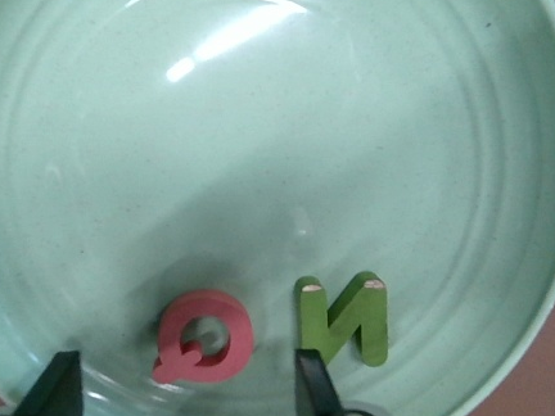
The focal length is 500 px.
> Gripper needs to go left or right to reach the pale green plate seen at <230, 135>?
right
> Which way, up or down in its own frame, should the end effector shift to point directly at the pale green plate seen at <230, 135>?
up
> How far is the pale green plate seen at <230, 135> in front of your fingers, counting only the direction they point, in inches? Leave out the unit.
0.3
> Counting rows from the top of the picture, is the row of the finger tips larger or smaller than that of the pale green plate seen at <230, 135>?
larger
